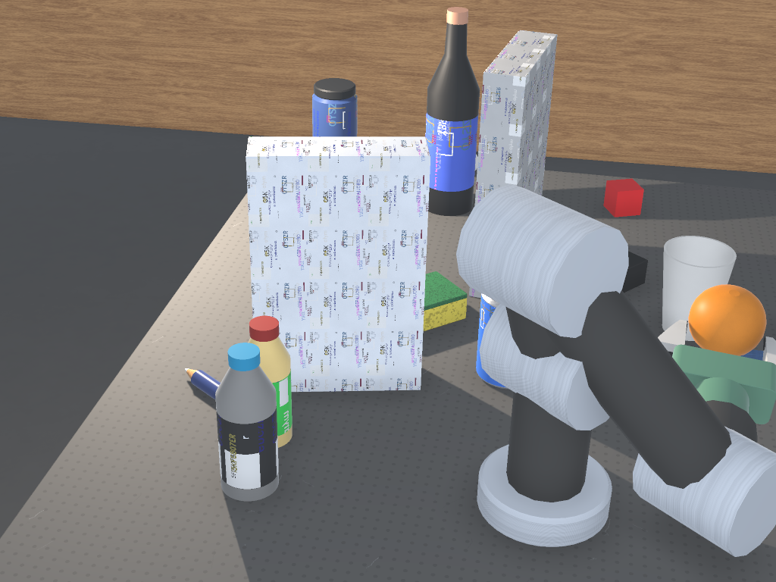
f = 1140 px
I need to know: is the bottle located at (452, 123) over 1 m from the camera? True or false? true
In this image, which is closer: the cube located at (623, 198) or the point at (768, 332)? the point at (768, 332)
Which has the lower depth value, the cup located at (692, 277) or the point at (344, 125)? the cup located at (692, 277)
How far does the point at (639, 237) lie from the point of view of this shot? 1.66 m
